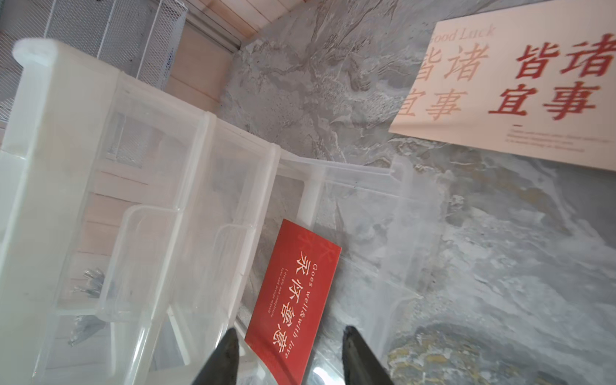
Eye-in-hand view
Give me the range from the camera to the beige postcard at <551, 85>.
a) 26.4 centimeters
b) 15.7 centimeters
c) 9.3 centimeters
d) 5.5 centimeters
b
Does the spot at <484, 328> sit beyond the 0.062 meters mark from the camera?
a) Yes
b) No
a
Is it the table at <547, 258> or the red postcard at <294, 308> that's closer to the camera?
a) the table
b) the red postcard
a
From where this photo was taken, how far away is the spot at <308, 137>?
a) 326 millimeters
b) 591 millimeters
a
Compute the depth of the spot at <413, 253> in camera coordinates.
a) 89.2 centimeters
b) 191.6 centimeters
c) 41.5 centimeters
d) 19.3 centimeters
d
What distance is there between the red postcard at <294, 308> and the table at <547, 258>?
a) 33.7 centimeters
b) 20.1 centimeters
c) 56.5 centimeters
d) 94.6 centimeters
b
